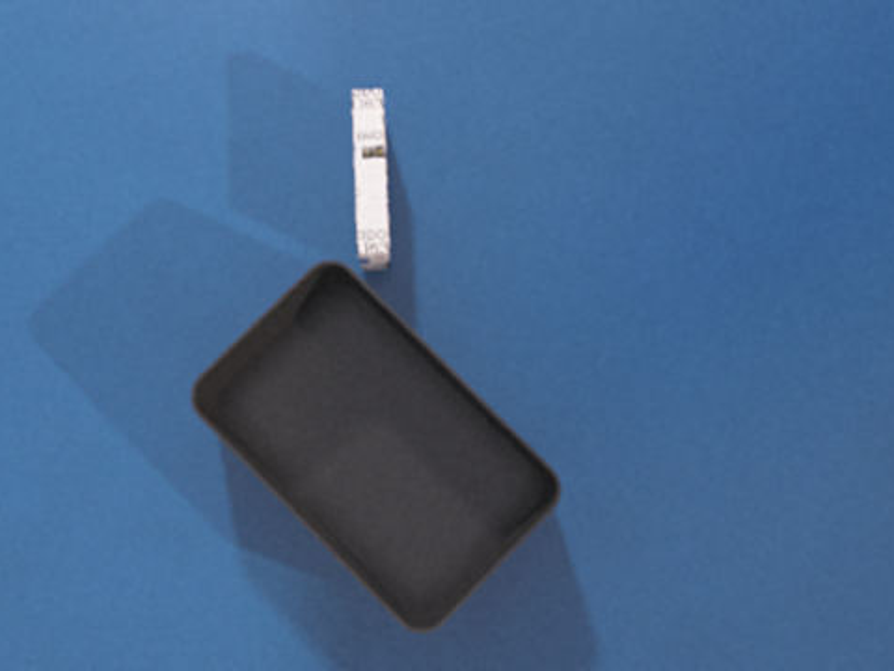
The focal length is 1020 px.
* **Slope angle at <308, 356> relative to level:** 0 deg
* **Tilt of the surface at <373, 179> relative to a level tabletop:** 1 deg
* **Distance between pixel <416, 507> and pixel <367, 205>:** 14.8 cm
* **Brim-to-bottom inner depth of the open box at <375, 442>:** 5.0 cm
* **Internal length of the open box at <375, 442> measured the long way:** 15.0 cm
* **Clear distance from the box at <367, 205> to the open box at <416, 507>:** 0.8 cm
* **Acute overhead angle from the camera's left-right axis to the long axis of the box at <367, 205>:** 87 deg
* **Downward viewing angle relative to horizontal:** 83 deg
